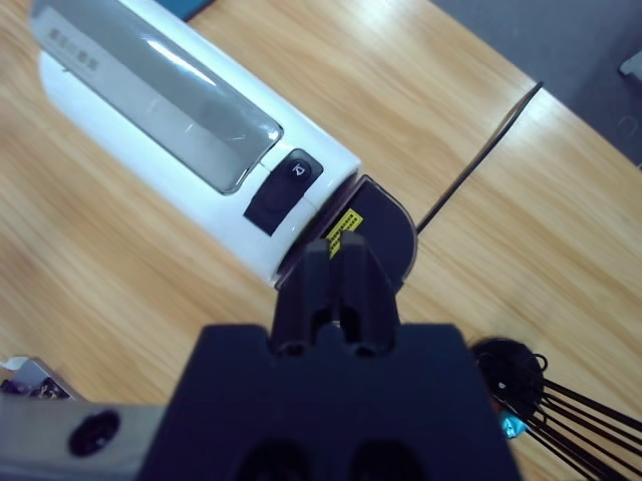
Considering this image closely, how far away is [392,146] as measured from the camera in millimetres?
392

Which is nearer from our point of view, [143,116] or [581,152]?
[143,116]

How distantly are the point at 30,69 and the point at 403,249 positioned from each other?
1.800 feet

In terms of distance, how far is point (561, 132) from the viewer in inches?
15.66

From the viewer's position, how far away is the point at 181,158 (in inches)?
6.43

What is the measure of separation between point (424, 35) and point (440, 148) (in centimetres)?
16.2

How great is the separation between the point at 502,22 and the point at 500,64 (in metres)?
1.185

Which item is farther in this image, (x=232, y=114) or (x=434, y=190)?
(x=434, y=190)

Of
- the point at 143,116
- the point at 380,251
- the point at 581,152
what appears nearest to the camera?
the point at 143,116

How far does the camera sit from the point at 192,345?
365 mm

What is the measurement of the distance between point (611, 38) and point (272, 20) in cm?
167.7

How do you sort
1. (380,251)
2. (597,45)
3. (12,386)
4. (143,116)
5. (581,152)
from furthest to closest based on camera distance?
(597,45)
(581,152)
(12,386)
(380,251)
(143,116)

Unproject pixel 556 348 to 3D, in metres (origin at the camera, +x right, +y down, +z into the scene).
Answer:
(0.292, 0.120, 0.379)

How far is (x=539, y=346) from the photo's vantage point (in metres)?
0.379

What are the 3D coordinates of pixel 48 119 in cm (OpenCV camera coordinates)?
(-36.8, -17.8, 37.9)

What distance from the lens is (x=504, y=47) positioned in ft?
3.959

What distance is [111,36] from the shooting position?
0.164m

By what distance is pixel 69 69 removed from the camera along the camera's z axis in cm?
16.5

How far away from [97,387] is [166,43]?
0.389 metres

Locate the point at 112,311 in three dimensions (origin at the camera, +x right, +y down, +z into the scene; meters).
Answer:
(-0.266, 0.069, 0.365)

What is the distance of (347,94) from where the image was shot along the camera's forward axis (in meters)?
0.395

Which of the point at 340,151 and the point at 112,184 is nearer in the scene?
the point at 340,151

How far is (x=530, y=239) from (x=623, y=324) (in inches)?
6.66
